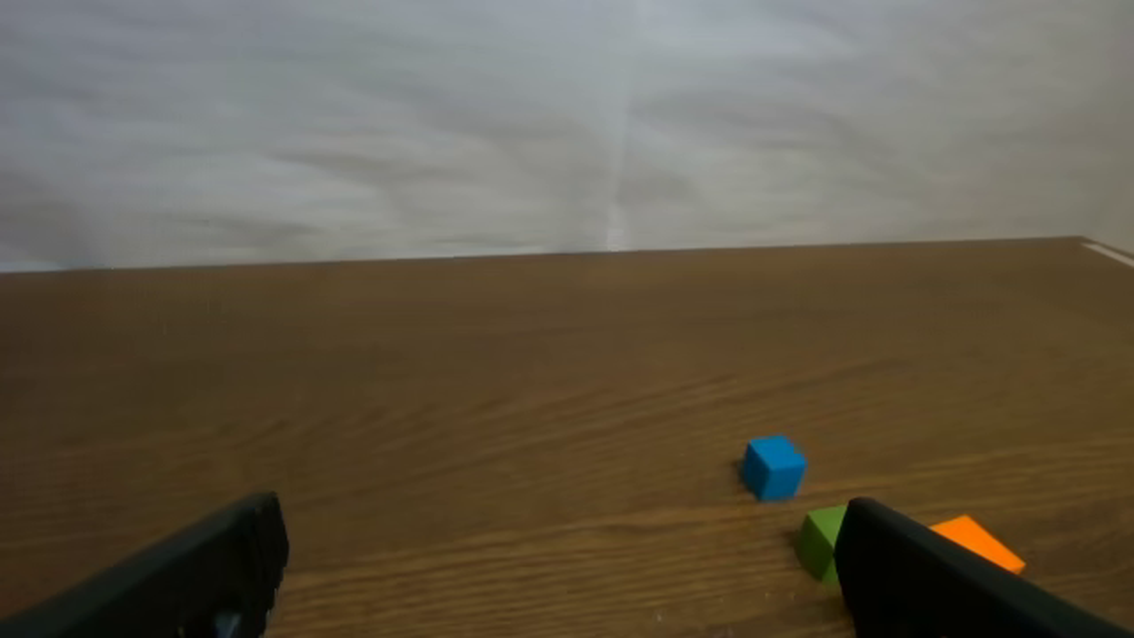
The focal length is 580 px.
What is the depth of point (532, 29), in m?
0.541
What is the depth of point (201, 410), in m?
0.382
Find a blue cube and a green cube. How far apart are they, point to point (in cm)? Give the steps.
Blue cube: pixel (773, 461), depth ≈ 34.3 cm
Green cube: pixel (817, 537), depth ≈ 29.7 cm
Gap across the image ≈ 2.9 cm
Depth gap = 34.3 - 29.7 = 4.6 cm
Distance = √(gap across the image² + depth gap²) = √(2.9² + 4.6²) = 5.4 cm
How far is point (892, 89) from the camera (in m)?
0.667
